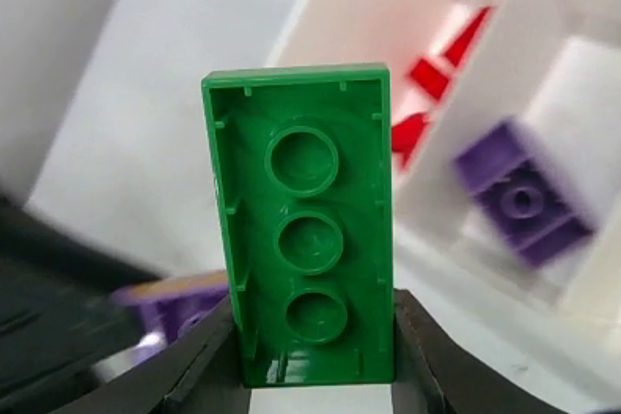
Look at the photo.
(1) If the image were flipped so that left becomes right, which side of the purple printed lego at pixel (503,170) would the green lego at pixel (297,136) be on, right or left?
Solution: Right
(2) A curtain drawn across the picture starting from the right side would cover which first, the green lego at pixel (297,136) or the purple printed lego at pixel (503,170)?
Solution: The purple printed lego
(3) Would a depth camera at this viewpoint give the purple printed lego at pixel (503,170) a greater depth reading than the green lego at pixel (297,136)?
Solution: Yes
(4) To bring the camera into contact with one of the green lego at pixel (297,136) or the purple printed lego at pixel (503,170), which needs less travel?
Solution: The green lego
